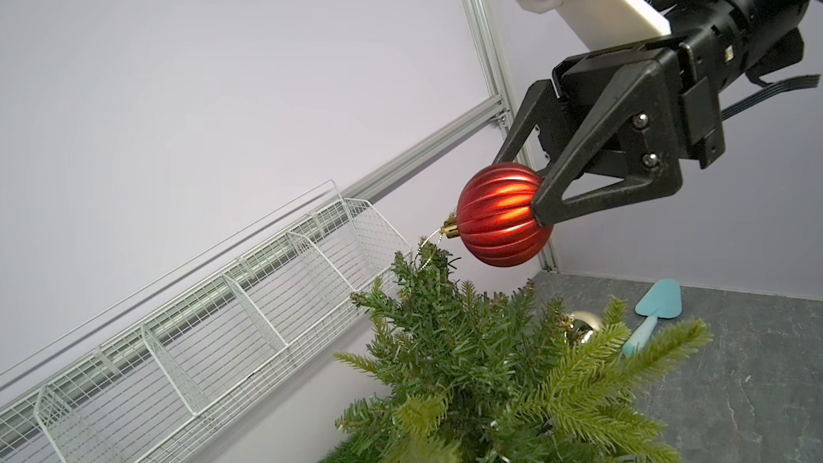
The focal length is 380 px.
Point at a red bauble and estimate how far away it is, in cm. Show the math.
Pixel: (501, 232)
Opposite edges: (491, 165), (511, 265)
Apparent size = √((511 - 491)² + (265 - 165)²) = 102 px
True size ≈ 5.1 cm
Distance = focal length · true size / apparent size = 380 · 5.1 / 102 = 19.0 cm
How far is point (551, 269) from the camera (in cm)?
98.8
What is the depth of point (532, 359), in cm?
29.2
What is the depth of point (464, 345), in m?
0.271
